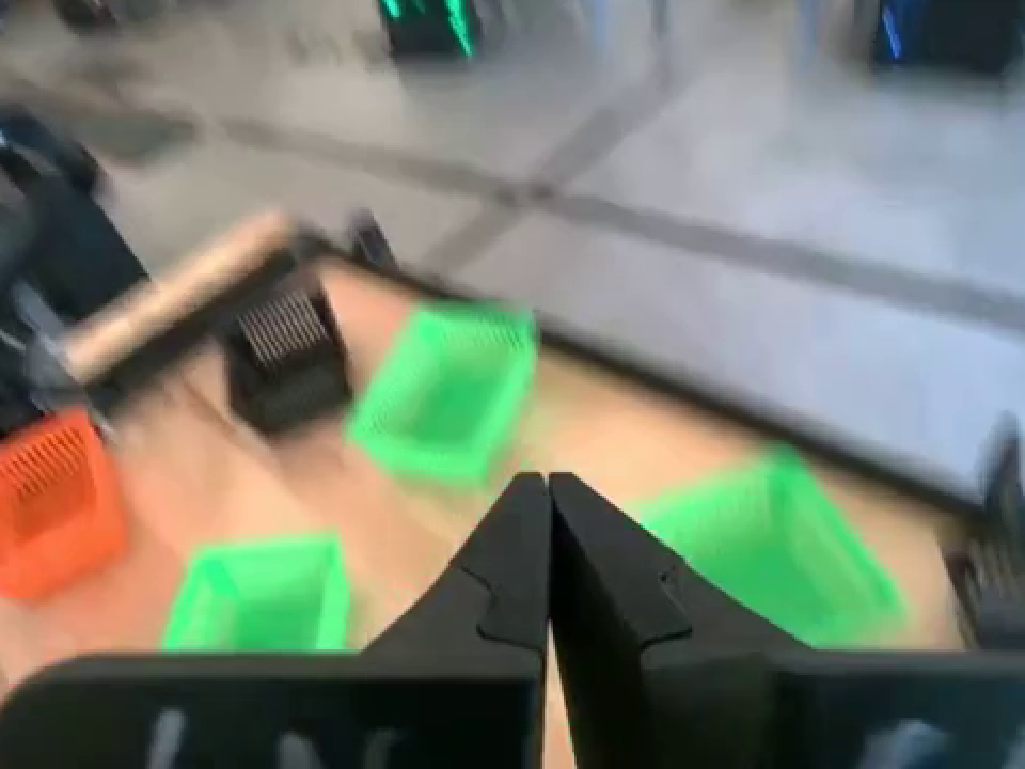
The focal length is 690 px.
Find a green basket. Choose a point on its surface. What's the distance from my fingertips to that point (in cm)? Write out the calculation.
Where the fingertips would meet: pixel (548, 498), depth ≈ 10.9 cm
Green basket: pixel (261, 601), depth ≈ 50.7 cm
Forward = object depth - fingertip depth = 50.7 - 10.9 = 39.8 cm
Right of the fingertips ≈ -17.3 cm
Down from the fingertips ≈ 14.4 cm
Distance = √(forward² + right² + down²) = √(39.8² + (-17.3)² + 14.4²) = 45.7 cm
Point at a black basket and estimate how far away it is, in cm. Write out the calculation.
Pixel: (280, 342)
Opposite edges: (227, 382), (341, 342)
Size in the image = √((341 - 227)² + (382 - 342)²) = 121 px
Physical size ≈ 11.4 cm
Depth = focal length × physical size / size in the image = 690 × 11.4 / 121 = 65.0 cm
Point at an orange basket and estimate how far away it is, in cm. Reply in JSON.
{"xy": [43, 505], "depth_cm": 63.7}
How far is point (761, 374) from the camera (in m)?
1.838
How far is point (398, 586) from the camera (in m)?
0.490
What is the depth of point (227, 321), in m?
0.765
